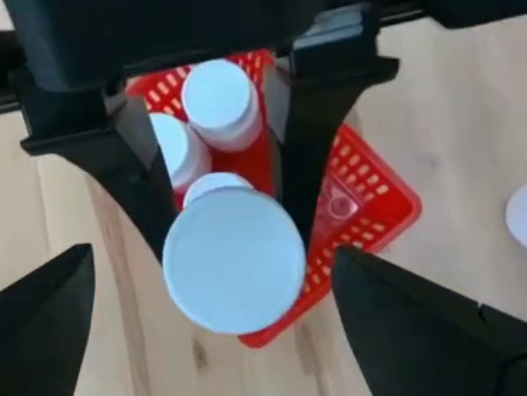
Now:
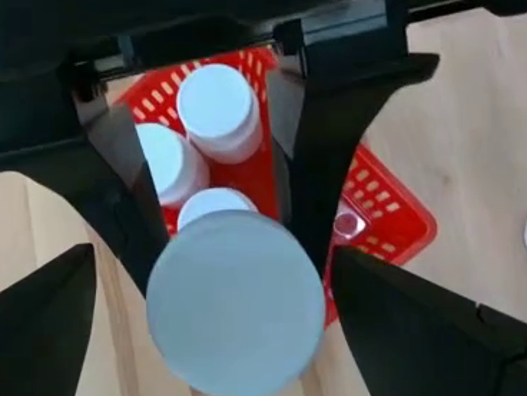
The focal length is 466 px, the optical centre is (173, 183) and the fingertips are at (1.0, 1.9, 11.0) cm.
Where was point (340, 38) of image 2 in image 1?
[322, 43]
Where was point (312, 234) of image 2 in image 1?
[304, 207]
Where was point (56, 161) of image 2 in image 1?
[87, 146]
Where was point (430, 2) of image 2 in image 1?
[395, 13]
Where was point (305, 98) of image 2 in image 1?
[291, 96]
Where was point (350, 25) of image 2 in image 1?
[331, 32]
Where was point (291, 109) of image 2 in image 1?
[285, 100]
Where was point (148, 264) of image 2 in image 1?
[162, 232]
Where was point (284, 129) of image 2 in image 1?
[278, 119]
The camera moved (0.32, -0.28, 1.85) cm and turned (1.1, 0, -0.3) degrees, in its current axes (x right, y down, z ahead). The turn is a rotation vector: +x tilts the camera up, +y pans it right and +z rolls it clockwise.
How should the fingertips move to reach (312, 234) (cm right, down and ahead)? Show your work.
Match in image 1: (304, 207)
Lens distortion: small, but there's too little parallax to triangulate reliably
Depth by eye ≈ 12.1 cm
Right of the camera = (x - centre x) × depth / focal length = (312 - 173) × 12.1 / 466 = 3.6 cm
Down from the camera = (y - centre y) × depth / focal length = (234 - 183) × 12.1 / 466 = 1.3 cm
Offset = (right, down, depth) - fingertips = (3.6, 1.3, 12.1) - (1.0, 1.9, 11.0) = (2.6, -0.6, 1.1) cm
If I closed now, would that point be between the fingertips? maybe
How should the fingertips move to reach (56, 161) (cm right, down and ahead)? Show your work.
Match in image 1: (87, 146)
Lens distortion: small
Without the rotation = (87, 146) rotated by (-1.1, 0, 0.3) degrees = (87, 155)
Parallax in x = 87 - 56 = 31 px
Pixels from centre = 87 - 173 = -86 px
Depth = (focal length × move right - pixels from centre × move ahead) / parallax = (466 × 0.32 - (-86) × 1.85) / 31 = (149.12 - (-159.1)) / 31 = 308.22 / 31 = 9.9 cm
Right of the camera = (x - centre x) × depth / focal length = (56 - 173) × 9.9 / 466 = -2.5 cm
Down from the camera = (y - centre y) × depth / focal length = (161 - 183) × 9.9 / 466 = -0.5 cm
Offset = (right, down, depth) - fingertips = (-2.5, -0.5, 9.9) - (1.0, 1.9, 11.0) = (-3.5, -2.4, -1.1) cm
If I closed now, would that point be between the fingertips? no
